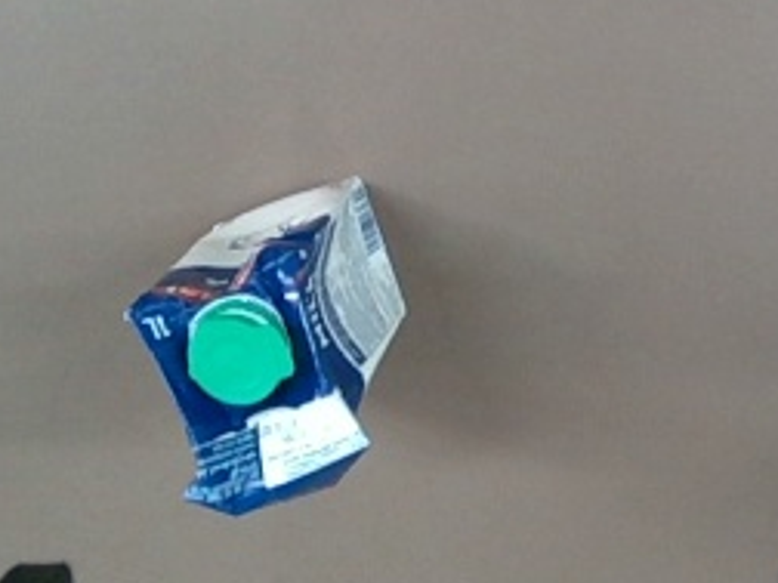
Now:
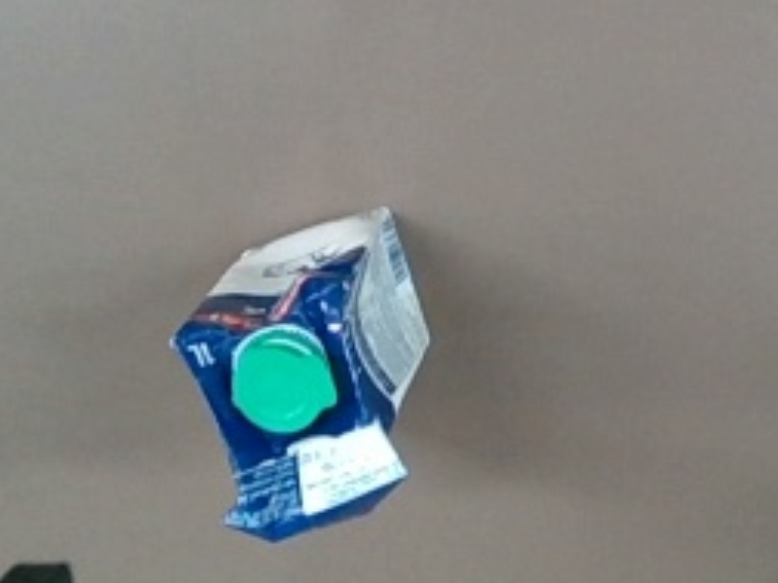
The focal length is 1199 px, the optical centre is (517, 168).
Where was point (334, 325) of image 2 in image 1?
[292, 294]
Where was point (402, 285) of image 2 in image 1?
[375, 255]
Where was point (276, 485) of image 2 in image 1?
[236, 458]
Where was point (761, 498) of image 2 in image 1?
[746, 463]
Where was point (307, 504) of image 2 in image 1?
[268, 477]
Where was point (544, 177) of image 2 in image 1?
[518, 142]
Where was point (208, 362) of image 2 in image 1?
[163, 334]
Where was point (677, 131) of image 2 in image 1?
[652, 92]
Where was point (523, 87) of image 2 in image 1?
[493, 52]
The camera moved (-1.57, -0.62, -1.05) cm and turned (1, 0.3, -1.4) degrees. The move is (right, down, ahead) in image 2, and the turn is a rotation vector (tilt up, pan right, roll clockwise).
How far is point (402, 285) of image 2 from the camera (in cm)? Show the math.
In image 1: (375, 255)
Lens distortion: small
With the camera's turn undone = (375, 255) rotated by (-1, -0.3, 1.4) degrees = (366, 273)
Disparity in x = 366 - 402 = -36 px
Pixels from centre = 366 - 517 = -151 px
Depth = (focal length * move right - pixels from centre * move ahead) / disparity = (1199 * (-1.57) - (-151) * (-1.05)) / (-36) = (-1882.43 - 158.55) / (-36) = -2040.98 / (-36) = 56.7 cm
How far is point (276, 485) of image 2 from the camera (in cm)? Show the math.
In image 1: (236, 458)
Lens distortion: small
With the camera's turn undone = (236, 458) rotated by (-1, -0.3, 1.4) degrees = (221, 474)
Disparity in x = 221 - 276 = -55 px
Pixels from centre = 221 - 517 = -296 px
Depth = (focal length * move right - pixels from centre * move ahead) / disparity = (1199 * (-1.57) - (-296) * (-1.05)) / (-55) = (-1882.43 - 310.8) / (-55) = -2193.23 / (-55) = 39.9 cm
